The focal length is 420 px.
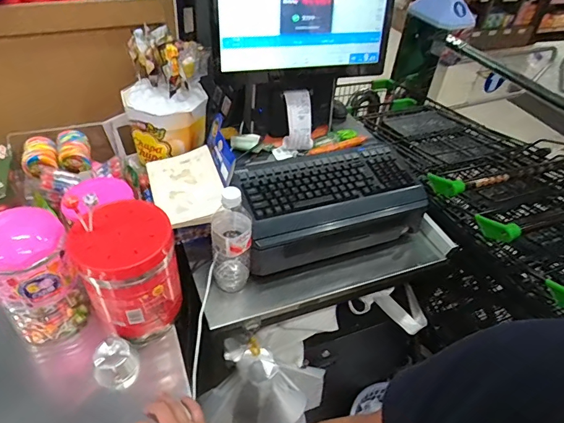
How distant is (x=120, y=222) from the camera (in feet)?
2.154

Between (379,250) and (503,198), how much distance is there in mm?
360

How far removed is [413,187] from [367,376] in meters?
0.685

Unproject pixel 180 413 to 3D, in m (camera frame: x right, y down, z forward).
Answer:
(-0.149, 0.298, 0.616)

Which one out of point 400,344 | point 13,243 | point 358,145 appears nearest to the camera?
point 13,243

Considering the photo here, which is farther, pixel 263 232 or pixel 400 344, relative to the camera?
pixel 400 344

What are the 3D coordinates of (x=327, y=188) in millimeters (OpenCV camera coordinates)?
(94, -47, 861)

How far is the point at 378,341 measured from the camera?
4.134 feet

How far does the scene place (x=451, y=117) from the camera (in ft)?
4.786

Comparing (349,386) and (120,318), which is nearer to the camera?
(120,318)

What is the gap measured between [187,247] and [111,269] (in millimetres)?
284

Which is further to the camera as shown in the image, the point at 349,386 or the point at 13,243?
the point at 349,386

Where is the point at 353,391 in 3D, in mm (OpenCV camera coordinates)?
(221, 556, 1293)

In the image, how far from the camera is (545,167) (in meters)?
1.003

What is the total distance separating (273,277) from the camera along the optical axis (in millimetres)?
839

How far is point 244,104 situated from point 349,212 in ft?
1.184

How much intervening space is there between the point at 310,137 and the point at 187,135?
0.899 feet

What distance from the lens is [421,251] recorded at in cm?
97.2

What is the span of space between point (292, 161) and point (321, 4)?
312mm

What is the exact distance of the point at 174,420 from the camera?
597 mm

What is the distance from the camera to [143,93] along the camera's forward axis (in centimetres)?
85.4

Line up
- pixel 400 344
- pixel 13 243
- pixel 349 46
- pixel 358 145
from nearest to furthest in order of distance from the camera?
pixel 13 243, pixel 349 46, pixel 358 145, pixel 400 344

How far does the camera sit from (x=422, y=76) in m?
1.864
